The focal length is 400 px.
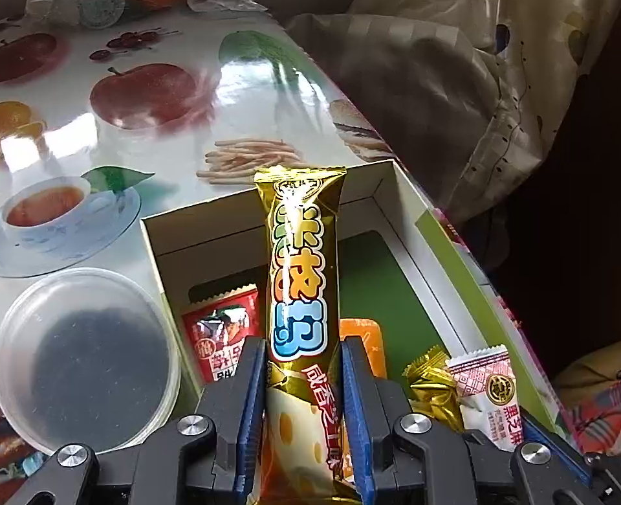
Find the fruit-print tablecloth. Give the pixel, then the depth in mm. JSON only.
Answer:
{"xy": [43, 137], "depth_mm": 222}

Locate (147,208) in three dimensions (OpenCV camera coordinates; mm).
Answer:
(-93, -25, 215)

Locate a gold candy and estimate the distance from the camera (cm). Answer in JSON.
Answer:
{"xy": [431, 386], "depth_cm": 14.0}

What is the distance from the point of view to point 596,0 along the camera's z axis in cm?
34.5

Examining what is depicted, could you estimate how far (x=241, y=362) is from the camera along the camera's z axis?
10.5cm

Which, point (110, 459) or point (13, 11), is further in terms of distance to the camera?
point (13, 11)

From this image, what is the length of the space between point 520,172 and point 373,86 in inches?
9.50

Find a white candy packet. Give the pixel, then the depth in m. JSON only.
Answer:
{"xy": [490, 396], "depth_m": 0.138}

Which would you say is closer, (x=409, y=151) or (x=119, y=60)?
(x=119, y=60)

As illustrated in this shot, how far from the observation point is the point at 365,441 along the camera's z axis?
0.08 metres

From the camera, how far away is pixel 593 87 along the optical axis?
1.806 feet

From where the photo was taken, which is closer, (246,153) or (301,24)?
(246,153)

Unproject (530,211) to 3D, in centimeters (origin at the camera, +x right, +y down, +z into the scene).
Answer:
(48.6, -8.9, 78.1)

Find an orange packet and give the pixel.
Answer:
(369, 338)

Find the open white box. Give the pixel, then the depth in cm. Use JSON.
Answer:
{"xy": [173, 260], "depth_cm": 19.6}

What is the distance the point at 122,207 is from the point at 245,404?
0.546ft

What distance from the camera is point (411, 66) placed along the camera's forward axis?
481 mm

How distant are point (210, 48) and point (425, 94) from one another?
0.31 metres

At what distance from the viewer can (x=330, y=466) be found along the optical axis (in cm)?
9.5

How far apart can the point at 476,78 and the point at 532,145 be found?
12.4 cm

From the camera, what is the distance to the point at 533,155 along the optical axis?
493 millimetres

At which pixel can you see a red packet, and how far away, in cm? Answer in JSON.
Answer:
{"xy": [221, 338], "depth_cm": 17.2}

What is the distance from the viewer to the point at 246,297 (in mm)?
184
